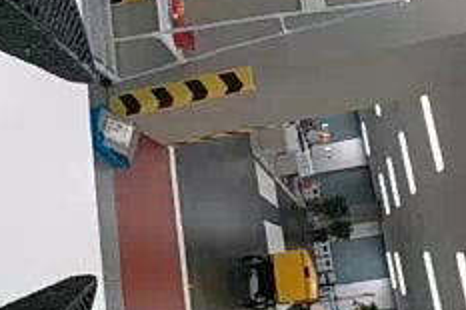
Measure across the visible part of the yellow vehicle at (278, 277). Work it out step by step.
Actual size ≈ 51.3 cm
Edge pixels: (276, 254), (282, 302)
Size in the image = √((282 − 276)² + (302 − 254)²) = 48 px
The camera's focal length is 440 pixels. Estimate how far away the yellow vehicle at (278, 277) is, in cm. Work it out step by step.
Distance from the camera = focal length × actual size ÷ size in the image = 440 × 51.3 ÷ 48 = 470.2 cm
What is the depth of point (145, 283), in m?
2.45
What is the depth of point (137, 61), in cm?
230.5
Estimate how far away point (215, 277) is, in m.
3.83
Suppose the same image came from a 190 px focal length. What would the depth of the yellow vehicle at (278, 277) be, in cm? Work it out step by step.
Distance from the camera = focal length × actual size ÷ size in the image = 190 × 51.3 ÷ 48 = 203.1 cm
